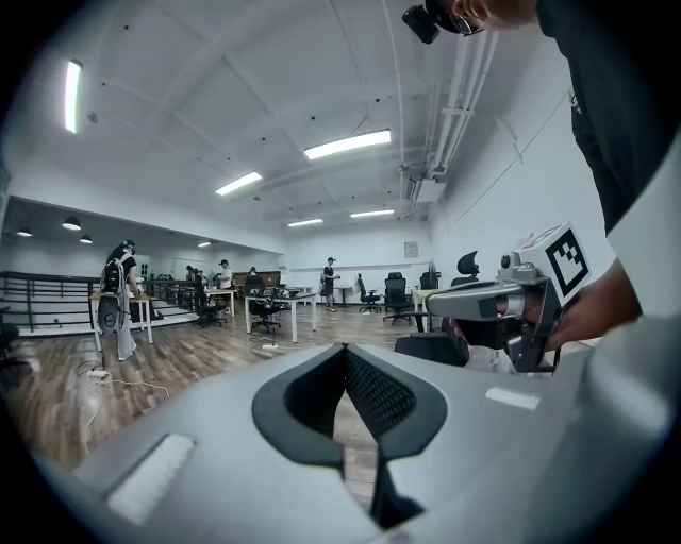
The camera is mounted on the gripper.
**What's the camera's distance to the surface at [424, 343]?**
Around 122.9 centimeters.

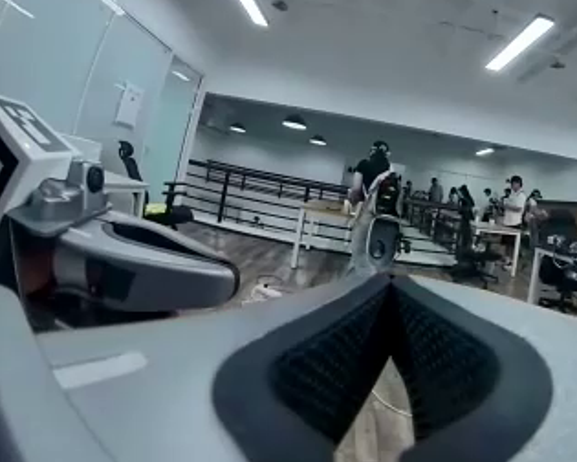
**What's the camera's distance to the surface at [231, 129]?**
Around 521.6 centimeters.

